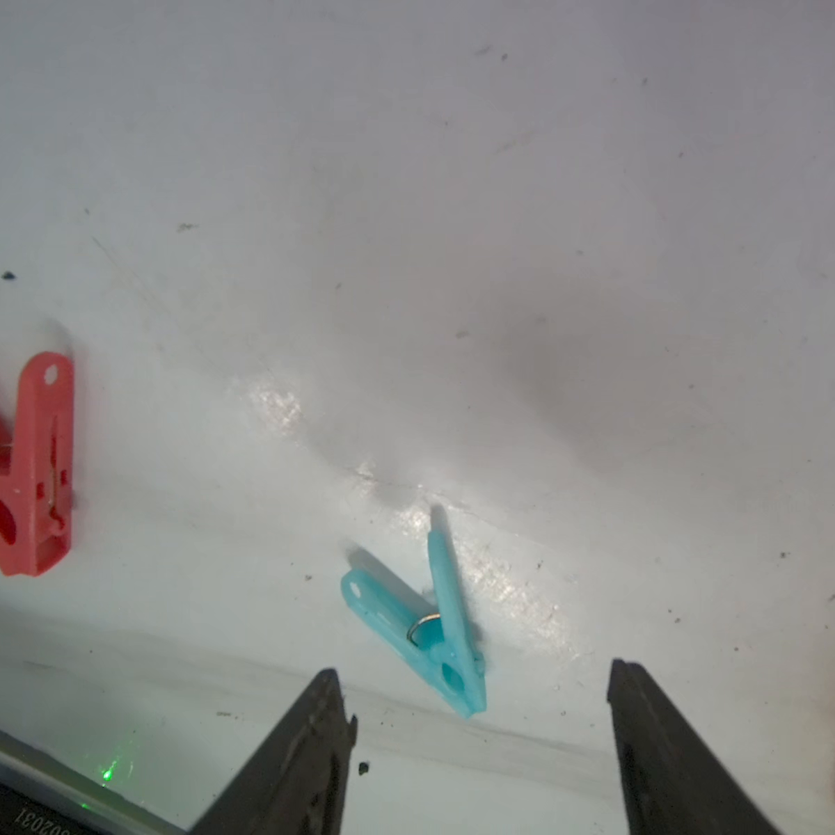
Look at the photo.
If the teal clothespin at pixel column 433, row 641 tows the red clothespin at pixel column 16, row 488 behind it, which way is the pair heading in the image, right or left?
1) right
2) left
1
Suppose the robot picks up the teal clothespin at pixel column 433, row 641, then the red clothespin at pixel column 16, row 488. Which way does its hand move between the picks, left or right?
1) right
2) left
2
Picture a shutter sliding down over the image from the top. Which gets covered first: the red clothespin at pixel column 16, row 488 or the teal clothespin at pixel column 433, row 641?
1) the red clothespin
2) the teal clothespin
1
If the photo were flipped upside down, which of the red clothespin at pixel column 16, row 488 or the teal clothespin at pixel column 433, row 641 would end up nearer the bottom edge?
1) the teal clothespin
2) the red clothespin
2
